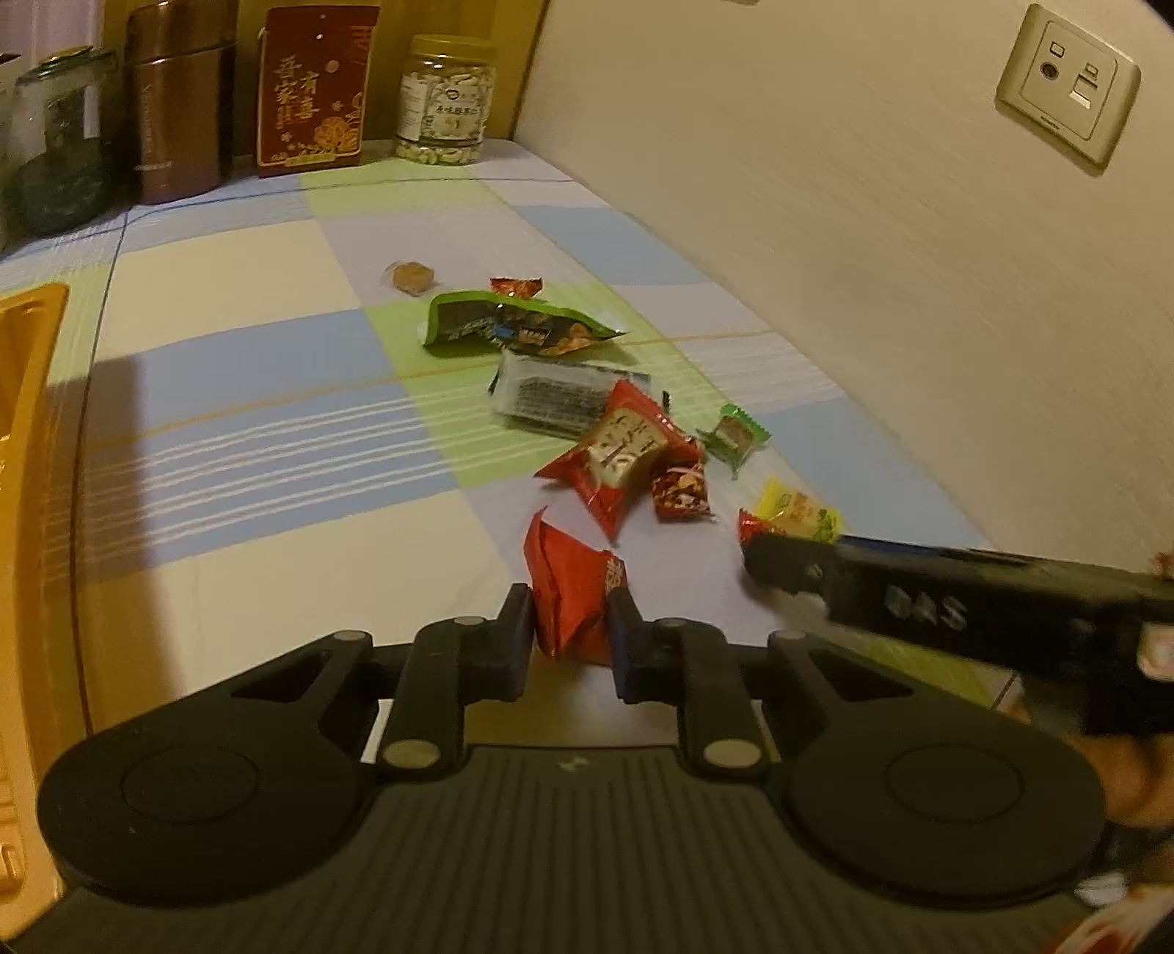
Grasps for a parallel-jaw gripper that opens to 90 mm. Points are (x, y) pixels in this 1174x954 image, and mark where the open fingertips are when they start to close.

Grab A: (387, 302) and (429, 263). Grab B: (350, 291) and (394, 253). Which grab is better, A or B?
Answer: A

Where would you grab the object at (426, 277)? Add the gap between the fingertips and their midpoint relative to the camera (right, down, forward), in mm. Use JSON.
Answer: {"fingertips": [[359, 276], [466, 288]], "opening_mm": 70, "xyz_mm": [-100, -115, 323]}

